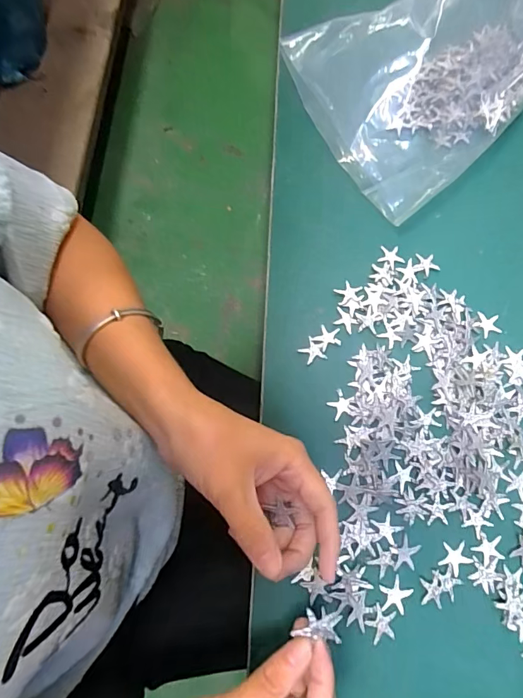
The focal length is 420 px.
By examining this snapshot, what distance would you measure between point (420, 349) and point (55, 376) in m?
0.254

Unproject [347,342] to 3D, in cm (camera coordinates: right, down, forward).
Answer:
(8.0, -0.9, 35.0)

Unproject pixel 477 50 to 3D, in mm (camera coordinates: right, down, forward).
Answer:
(213, -292, 353)

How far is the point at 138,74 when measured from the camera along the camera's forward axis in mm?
1404

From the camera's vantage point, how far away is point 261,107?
4.077 ft

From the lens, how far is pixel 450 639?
0.292 meters

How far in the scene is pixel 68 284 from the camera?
1.092ft

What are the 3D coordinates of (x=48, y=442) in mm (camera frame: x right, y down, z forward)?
(-90, 39, 222)

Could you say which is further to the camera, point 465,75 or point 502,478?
point 465,75

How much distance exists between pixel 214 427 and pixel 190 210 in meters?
1.079

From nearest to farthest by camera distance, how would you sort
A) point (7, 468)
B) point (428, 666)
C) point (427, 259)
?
point (7, 468) → point (428, 666) → point (427, 259)

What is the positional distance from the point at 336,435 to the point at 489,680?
19.7 cm

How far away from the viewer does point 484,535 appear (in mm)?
299

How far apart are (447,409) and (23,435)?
270mm

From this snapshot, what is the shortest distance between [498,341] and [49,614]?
0.338m

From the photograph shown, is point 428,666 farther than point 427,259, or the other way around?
point 427,259

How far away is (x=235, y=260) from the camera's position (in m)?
1.145

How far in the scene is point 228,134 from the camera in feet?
4.214

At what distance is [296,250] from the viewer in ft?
1.265

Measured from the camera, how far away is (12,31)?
45.24 inches

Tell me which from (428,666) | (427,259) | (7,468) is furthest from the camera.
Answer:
(427,259)

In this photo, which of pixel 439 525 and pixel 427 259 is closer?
pixel 439 525

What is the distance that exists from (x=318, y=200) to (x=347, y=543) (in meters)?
0.292
